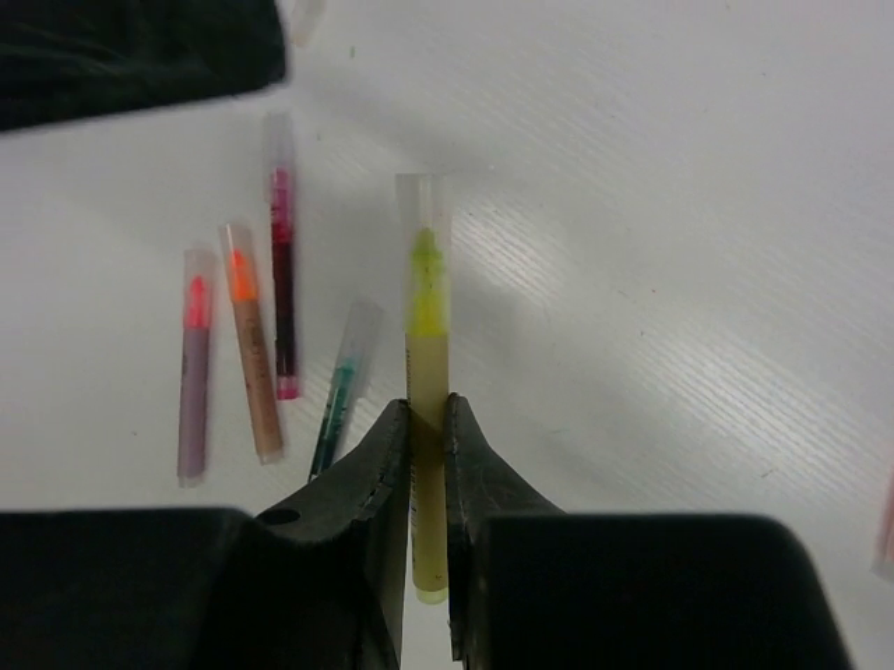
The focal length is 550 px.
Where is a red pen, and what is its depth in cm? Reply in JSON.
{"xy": [277, 124], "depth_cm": 26.9}
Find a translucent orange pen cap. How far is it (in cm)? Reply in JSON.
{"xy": [233, 236], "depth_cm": 27.3}
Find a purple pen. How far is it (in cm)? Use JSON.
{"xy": [200, 261], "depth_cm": 27.6}
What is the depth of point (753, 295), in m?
0.226
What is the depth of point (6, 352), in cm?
30.0
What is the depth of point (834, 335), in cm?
22.0
